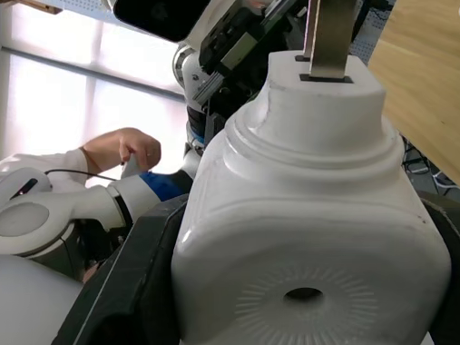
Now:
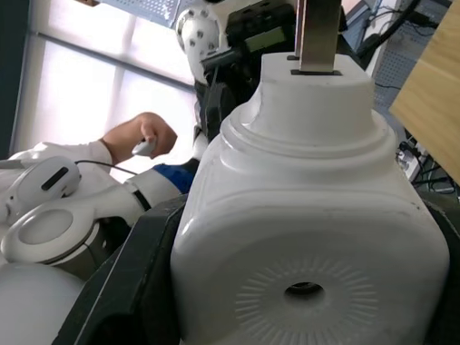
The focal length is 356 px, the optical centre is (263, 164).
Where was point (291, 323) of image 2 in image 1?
moved
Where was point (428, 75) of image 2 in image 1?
[388, 53]
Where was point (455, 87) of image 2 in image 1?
[412, 61]
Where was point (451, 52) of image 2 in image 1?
[407, 29]
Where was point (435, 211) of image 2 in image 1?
on the gripper
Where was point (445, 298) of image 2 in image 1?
on the gripper
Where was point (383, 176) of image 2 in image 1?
on the gripper
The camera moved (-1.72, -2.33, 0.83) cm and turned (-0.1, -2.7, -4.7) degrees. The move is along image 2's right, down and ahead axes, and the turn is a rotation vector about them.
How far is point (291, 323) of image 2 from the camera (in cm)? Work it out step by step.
In image 1: it moved, so can't triangulate
Estimated depth ≈ 7.8 cm
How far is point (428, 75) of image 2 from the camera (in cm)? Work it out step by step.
In image 1: (388, 53)
Lens distortion: small
Without the rotation = (388, 53) rotated by (0.1, 2.7, 4.7) degrees = (416, 62)
Parallax in y = 62 - 75 = -13 px
Pixels from centre = 62 - 164 = -102 px
Depth = (focal length * move down - pixels from centre * move ahead) / parallax = (356 * (-2.33) - (-102) * 0.83) / (-13) = (-829.48 - (-84.66)) / (-13) = -744.82 / (-13) = 57.3 cm
